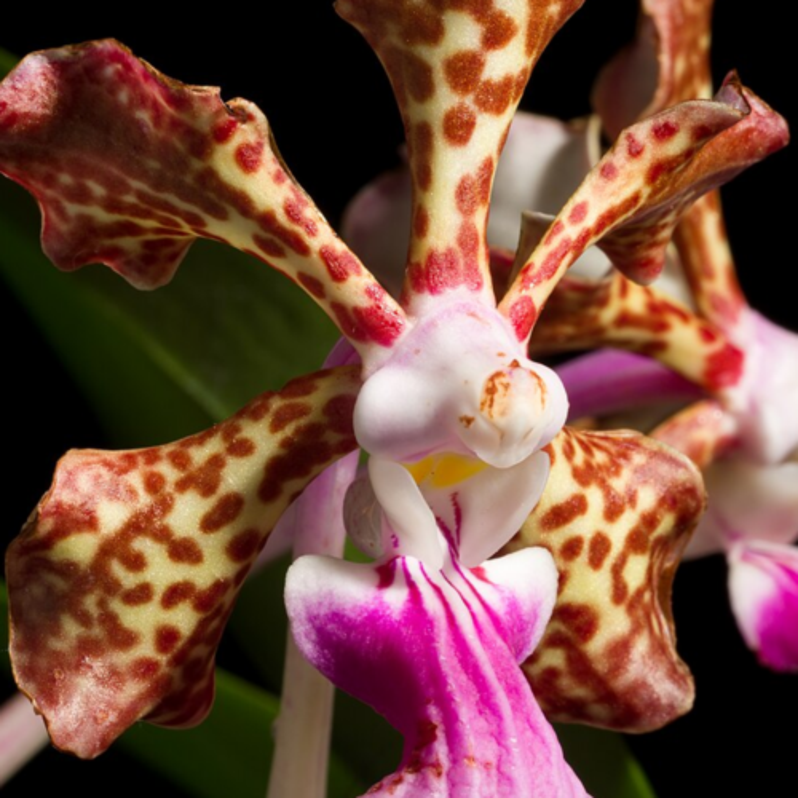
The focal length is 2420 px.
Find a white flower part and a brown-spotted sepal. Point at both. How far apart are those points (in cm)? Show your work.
White flower part: pixel (460, 393), depth ≈ 14.5 cm
Brown-spotted sepal: pixel (157, 562), depth ≈ 15.2 cm
Offset in the image plane ≈ 2.2 cm
Depth offset = 15.2 - 14.5 = 0.7 cm
Distance = √(offset in the image plane² + depth offset²) = √(2.2² + 0.7²) = 2.3 cm
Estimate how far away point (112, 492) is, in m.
0.150
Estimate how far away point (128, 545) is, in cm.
15.1
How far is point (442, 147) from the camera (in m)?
0.153
